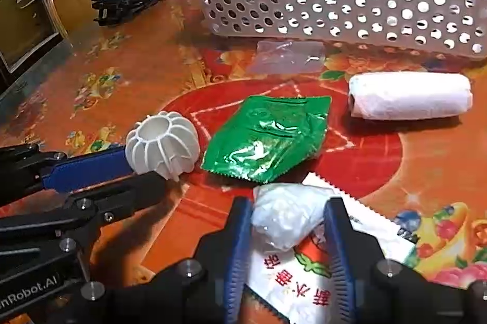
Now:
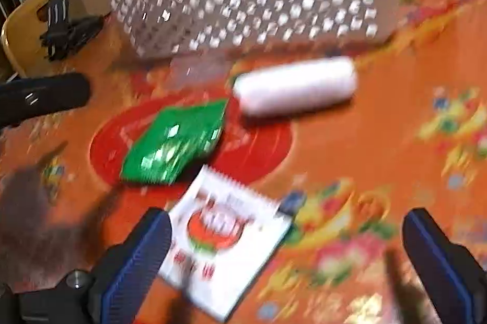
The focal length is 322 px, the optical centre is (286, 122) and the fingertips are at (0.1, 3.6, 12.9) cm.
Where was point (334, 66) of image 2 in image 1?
[452, 80]
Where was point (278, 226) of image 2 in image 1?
[402, 249]
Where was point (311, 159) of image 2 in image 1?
[423, 177]
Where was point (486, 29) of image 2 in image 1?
out of view
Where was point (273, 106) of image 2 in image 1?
[389, 114]
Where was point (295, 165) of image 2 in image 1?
[407, 182]
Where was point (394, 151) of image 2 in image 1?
out of view
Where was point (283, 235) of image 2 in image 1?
[406, 259]
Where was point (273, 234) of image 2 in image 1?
[398, 258]
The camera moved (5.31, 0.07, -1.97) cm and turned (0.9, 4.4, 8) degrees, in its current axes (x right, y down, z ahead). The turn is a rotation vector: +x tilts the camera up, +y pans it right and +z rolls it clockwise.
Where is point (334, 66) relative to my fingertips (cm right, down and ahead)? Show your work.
In image 1: (452, 80)
Lens distortion: too large to triangulate
Depth ≈ 20.6 cm
Right of the camera = (x - centre x) × depth / focal length = (334 - 286) × 20.6 / 322 = 3.1 cm
Down from the camera = (y - centre y) × depth / focal length = (66 - 122) × 20.6 / 322 = -3.6 cm
From the fingertips = (right, down, depth) - fingertips = (3.1, -3.6, 20.6) - (0.1, 3.6, 12.9) = (3.0, -7.2, 7.7) cm
Is that point where the fingertips would close? no
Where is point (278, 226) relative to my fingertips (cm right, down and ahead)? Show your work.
In image 1: (402, 249)
Lens distortion: too large to triangulate
Depth ≈ 15.2 cm
Right of the camera ≈ -0.4 cm
Down from the camera ≈ 5.1 cm
From the fingertips = (right, down, depth) - fingertips = (-0.4, 5.1, 15.2) - (0.1, 3.6, 12.9) = (-0.5, 1.5, 2.3) cm
Is that point where the fingertips would close? no
